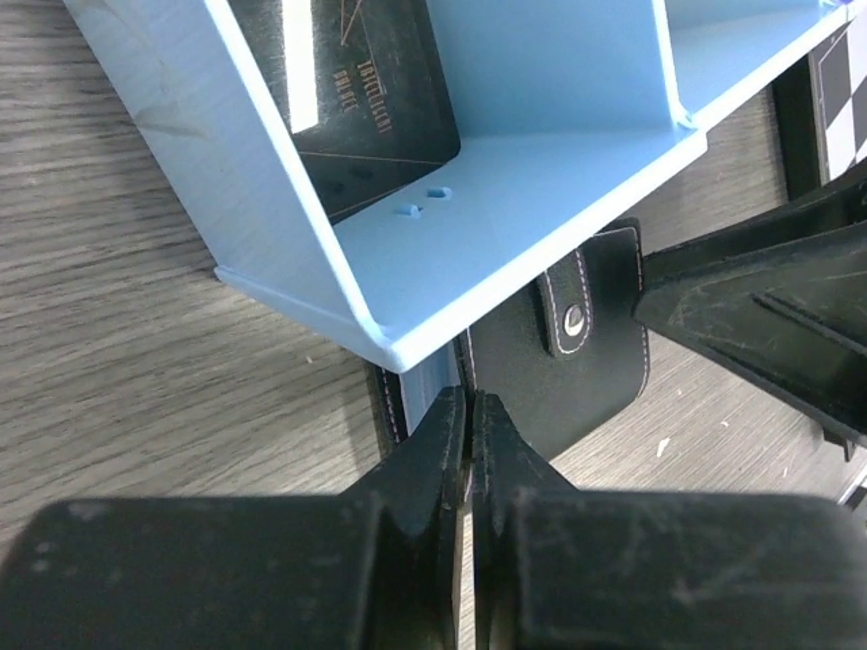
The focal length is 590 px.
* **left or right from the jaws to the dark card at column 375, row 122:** Left
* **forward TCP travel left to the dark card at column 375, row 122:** 0.04 m
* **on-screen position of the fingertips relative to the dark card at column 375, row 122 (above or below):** Below
